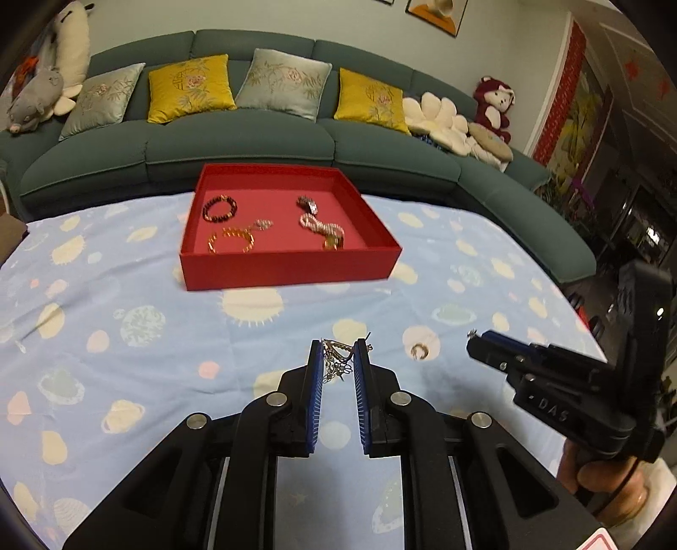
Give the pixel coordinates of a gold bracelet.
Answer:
[230, 241]

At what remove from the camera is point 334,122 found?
1.071m

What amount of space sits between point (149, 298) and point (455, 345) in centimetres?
33.7

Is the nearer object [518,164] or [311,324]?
[311,324]

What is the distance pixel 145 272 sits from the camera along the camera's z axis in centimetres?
23.7

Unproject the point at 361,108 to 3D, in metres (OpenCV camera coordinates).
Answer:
(0.111, -0.896, 1.118)

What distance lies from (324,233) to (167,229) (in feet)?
0.726

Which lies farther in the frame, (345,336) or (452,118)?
(452,118)

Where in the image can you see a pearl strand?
(319, 226)

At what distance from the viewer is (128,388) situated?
0.151 m

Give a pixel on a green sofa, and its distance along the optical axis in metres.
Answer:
[236, 148], 0.749 metres

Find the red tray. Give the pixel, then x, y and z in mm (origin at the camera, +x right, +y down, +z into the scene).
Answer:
(287, 262), at (-52, -21, 256)

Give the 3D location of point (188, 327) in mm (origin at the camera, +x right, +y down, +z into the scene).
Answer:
(-140, 40, 211)

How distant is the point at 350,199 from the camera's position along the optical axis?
409 mm

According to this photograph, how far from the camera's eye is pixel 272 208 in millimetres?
387

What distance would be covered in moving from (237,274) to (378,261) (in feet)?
0.510

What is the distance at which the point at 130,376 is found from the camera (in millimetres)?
158

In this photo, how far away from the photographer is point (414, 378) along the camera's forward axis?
0.232 metres

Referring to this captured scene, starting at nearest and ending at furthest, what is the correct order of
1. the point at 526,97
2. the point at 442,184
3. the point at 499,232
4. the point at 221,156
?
the point at 499,232, the point at 221,156, the point at 442,184, the point at 526,97

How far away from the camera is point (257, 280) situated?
0.851 feet

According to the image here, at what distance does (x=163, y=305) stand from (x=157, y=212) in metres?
0.192

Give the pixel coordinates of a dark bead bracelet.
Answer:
(218, 208)
